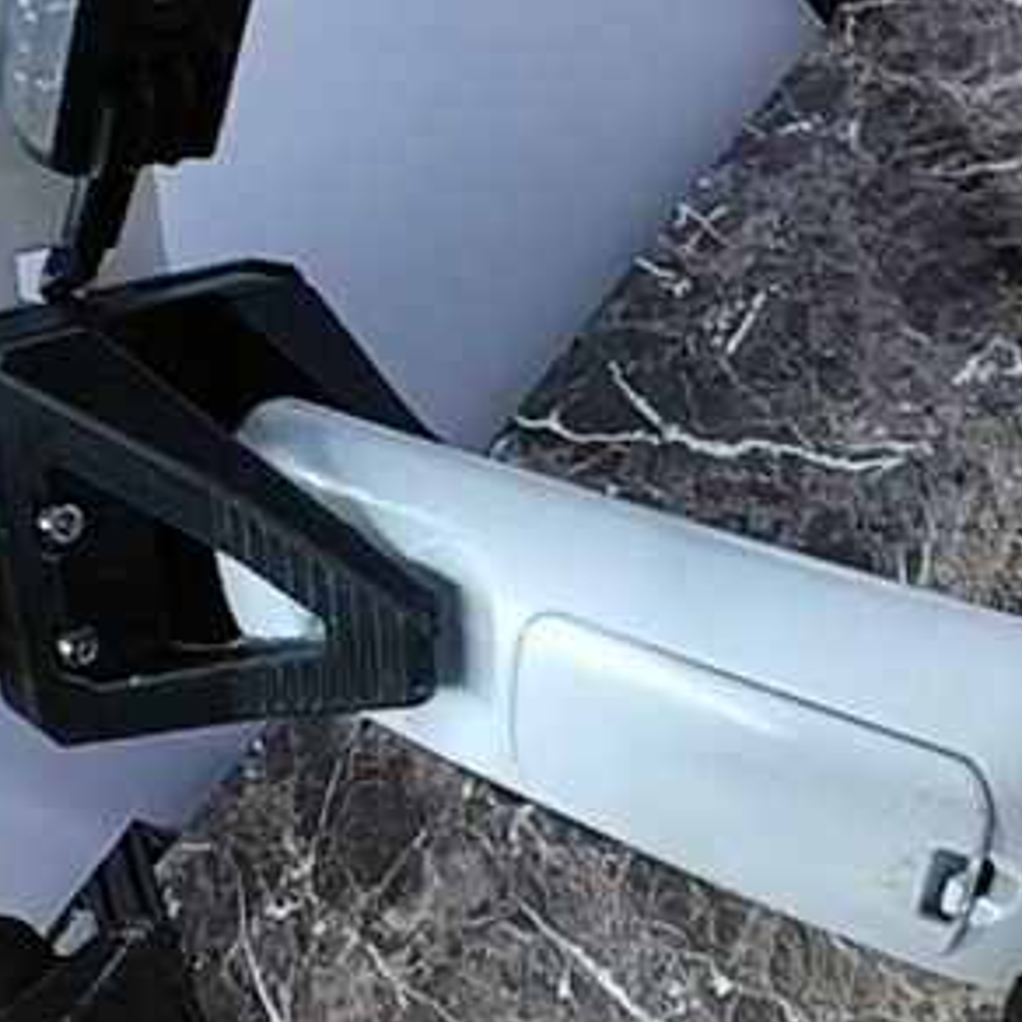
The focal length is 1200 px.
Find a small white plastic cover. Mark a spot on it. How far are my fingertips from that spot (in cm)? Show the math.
Where the fingertips would meet: at (600, 1000), depth ≈ 9.4 cm
Small white plastic cover: at (915, 771), depth ≈ 11.6 cm
Forward = object depth − fingertip depth = 11.6 − 9.4 = 2.2 cm
Right of the fingertips ≈ 3.2 cm
Down from the fingertips ≈ -1.3 cm
Distance = √(forward² + right² + down²) = √(2.2² + 3.2² + (-1.3)²) = 4.1 cm
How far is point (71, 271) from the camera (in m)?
0.19
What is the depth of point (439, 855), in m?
0.50
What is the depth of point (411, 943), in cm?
47.8
